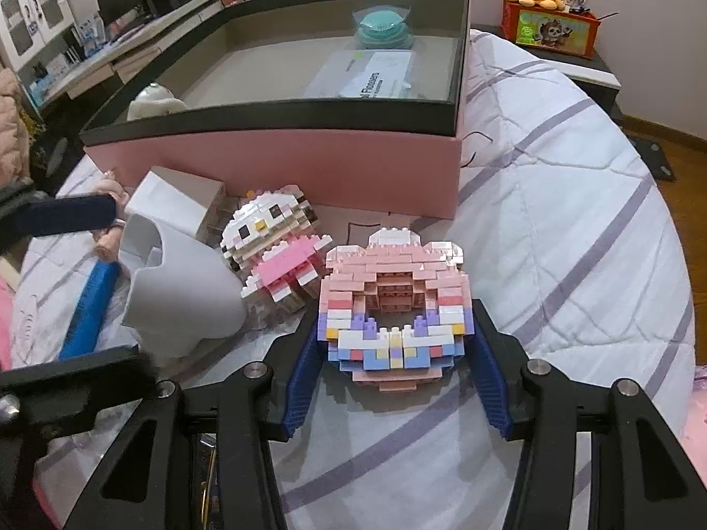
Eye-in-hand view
(1) Across the image, toward the striped white cloth @ column 564, row 230, which way does the pastel brick-built model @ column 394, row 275 need to go? Left or right?
Solution: Right.
(2) Is the pastel brick-built model too wide for a parallel gripper with a 0.061 m stroke? Reply YES or NO.
Solution: NO.
